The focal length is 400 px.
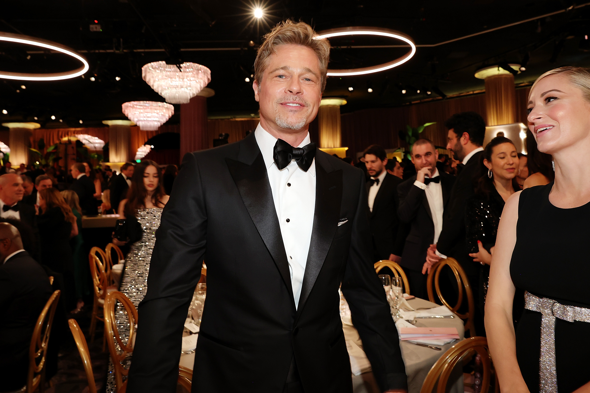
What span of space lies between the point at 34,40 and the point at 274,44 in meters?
6.09

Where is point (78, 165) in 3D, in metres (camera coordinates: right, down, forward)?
(-4.02, -0.58, 7.46)

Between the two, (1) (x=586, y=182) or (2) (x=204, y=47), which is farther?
(2) (x=204, y=47)

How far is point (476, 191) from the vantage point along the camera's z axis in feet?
9.53

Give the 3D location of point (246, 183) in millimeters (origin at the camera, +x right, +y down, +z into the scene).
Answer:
(-151, -41, 1258)

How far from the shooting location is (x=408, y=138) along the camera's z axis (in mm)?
12398

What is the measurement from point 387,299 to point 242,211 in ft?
4.04

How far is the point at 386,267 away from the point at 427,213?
134cm

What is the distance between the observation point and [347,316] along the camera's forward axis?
2309mm

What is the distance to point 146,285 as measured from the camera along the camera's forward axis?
3.32 m

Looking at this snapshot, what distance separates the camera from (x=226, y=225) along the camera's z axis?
1219 millimetres

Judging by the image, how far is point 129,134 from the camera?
647 inches

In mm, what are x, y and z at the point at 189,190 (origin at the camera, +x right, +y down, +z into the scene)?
(-317, -18, 1209)

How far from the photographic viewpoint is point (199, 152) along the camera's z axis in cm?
130

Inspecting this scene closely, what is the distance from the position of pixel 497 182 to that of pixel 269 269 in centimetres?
231

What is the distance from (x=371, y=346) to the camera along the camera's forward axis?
1341mm

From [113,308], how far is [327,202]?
4.94 ft

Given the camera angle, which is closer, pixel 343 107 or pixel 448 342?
pixel 448 342

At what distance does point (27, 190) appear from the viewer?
20.5 ft

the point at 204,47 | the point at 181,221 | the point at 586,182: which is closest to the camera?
the point at 181,221

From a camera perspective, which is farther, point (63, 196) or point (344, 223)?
point (63, 196)

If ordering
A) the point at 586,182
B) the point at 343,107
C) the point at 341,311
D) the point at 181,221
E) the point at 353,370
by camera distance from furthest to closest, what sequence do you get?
1. the point at 343,107
2. the point at 341,311
3. the point at 353,370
4. the point at 586,182
5. the point at 181,221

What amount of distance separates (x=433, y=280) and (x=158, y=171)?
9.12 ft
